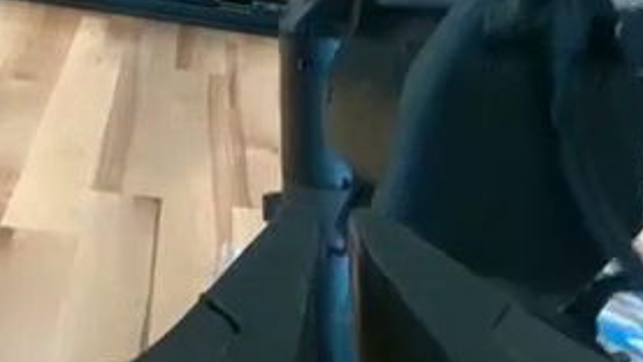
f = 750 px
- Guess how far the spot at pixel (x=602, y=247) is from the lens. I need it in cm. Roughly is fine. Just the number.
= 18
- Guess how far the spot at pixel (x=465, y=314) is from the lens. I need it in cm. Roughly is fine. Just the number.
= 7
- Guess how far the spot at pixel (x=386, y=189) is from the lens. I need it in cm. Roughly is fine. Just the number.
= 16
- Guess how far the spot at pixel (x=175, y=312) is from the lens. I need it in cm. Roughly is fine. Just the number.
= 39
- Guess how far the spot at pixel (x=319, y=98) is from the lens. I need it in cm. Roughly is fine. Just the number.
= 23
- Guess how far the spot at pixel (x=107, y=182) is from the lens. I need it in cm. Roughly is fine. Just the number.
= 47
